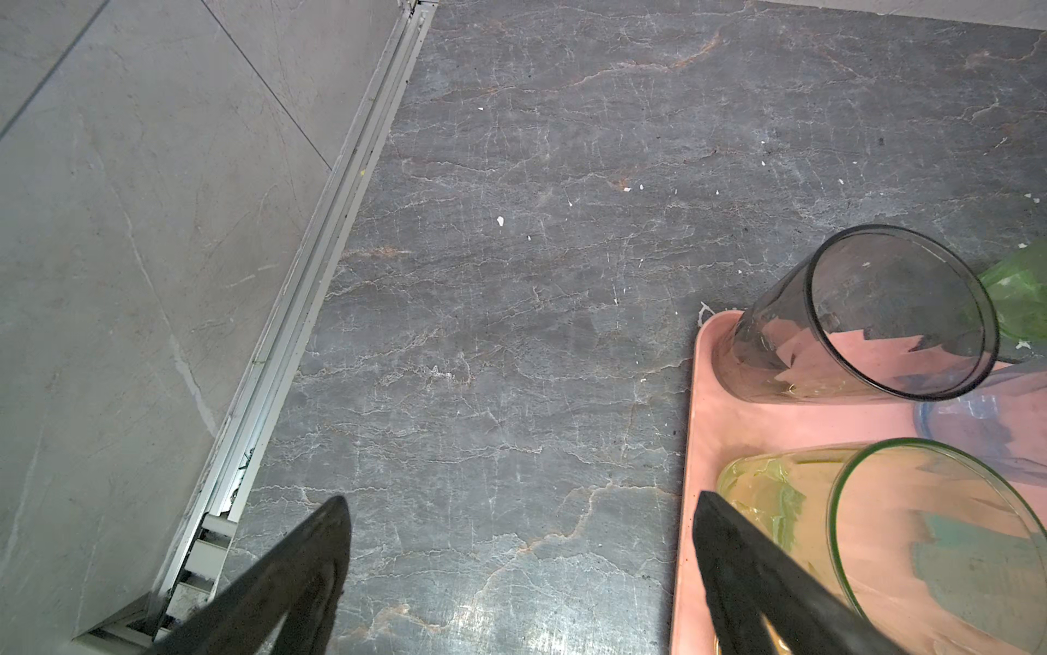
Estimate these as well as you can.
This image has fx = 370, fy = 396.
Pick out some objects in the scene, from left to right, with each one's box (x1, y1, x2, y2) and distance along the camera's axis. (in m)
- pink tray: [671, 311, 917, 655]; 0.291 m
- gray glass cup: [712, 224, 999, 404]; 0.218 m

